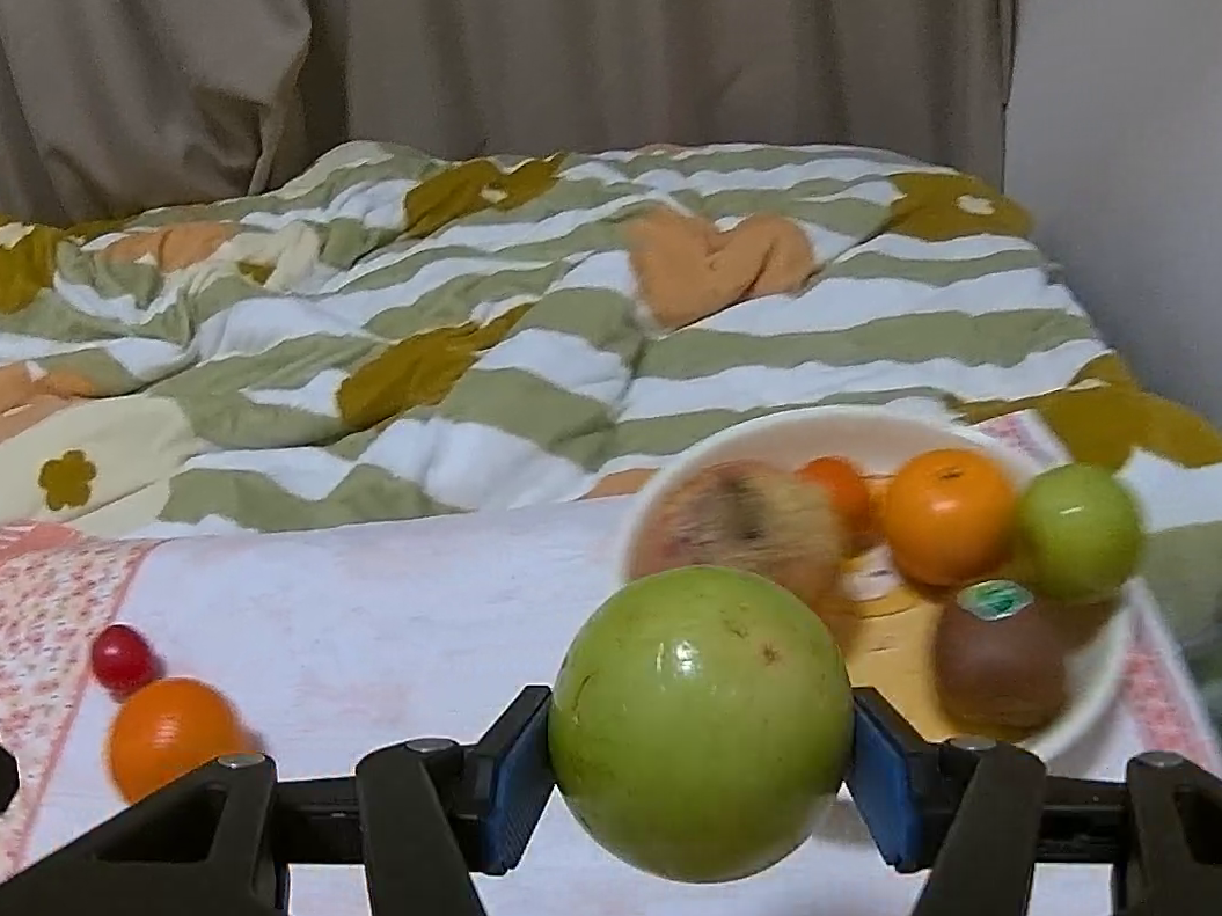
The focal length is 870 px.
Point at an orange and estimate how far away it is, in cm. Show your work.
Pixel: (949, 505)
Edge pixels: (934, 587), (959, 450)
Span in pixels = √((959 - 934)² + (587 - 450)²) = 139 px
Physical span ≈ 5.5 cm
Distance from the camera = focal length · physical span / span in pixels = 870 · 5.5 / 139 = 34.4 cm
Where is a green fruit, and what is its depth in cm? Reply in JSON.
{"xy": [697, 730], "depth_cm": 11.2}
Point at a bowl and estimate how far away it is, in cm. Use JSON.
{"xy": [891, 652], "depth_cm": 32.5}
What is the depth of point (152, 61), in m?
1.067
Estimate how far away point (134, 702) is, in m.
0.266
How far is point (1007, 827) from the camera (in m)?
0.077
